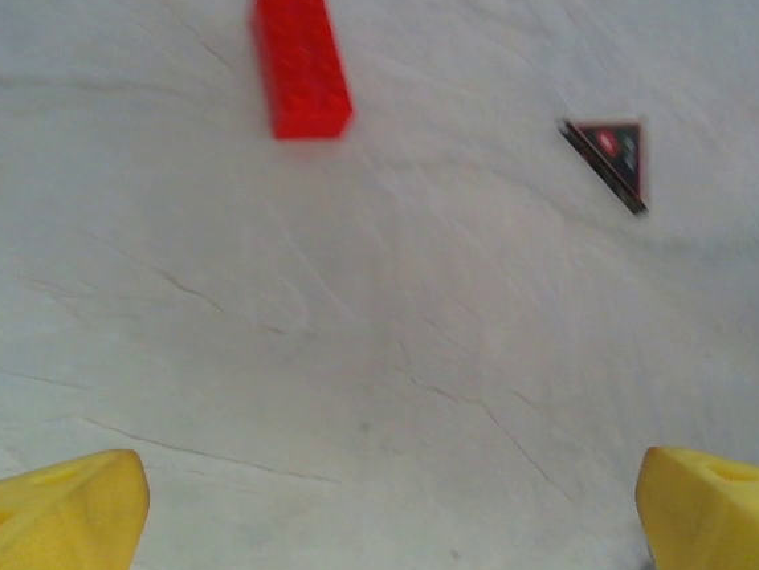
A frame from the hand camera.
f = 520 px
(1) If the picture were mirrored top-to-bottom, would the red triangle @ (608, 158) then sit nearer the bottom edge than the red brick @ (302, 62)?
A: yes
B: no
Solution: B: no
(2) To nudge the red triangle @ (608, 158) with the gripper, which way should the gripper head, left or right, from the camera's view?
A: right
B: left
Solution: A: right
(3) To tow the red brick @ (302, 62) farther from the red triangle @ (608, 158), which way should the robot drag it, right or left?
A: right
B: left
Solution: B: left
